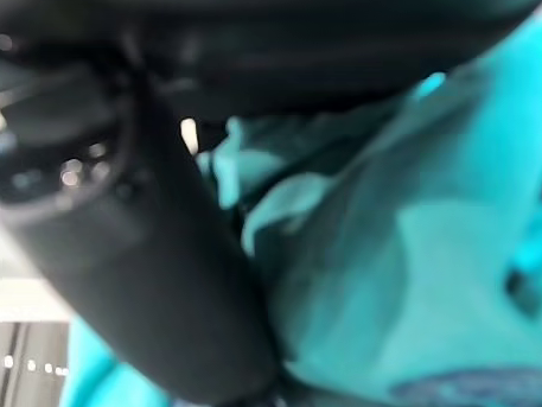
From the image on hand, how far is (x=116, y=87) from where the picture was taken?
65 millimetres

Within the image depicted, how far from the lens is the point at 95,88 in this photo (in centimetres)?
6.2

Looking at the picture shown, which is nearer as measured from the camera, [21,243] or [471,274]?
[21,243]

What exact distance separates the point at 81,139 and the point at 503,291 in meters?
0.095

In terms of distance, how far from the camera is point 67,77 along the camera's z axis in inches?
2.42

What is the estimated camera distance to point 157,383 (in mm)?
86

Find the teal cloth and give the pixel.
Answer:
[423, 264]

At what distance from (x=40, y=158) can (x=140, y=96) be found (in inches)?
0.84

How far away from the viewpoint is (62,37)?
0.203 feet

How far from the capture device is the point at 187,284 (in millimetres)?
74

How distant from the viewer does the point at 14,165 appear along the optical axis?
6.6cm

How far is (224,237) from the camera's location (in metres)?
0.082

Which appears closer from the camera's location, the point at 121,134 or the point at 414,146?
the point at 121,134

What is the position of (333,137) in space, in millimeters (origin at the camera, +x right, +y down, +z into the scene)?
(17, -18, 100)

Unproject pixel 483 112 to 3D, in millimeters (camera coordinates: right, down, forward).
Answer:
(50, -22, 86)

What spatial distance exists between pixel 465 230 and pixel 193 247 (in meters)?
0.062
